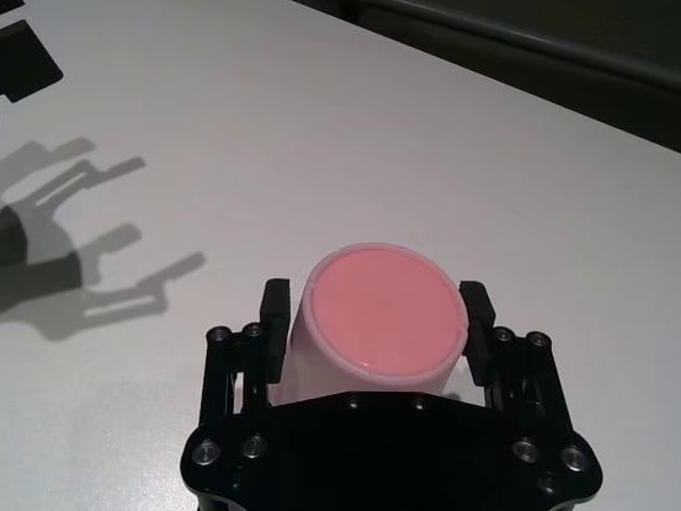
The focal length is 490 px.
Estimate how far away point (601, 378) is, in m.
0.232
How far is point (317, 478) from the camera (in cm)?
9.7
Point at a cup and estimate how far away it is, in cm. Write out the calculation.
Location: (383, 310)
Edges: (295, 325), (466, 314)
Apparent size = √((466 − 295)² + (325 − 314)²) = 171 px
True size ≈ 5.5 cm
Distance = focal length × true size ÷ apparent size = 490 × 5.5 ÷ 171 = 15.8 cm
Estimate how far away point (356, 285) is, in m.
0.158
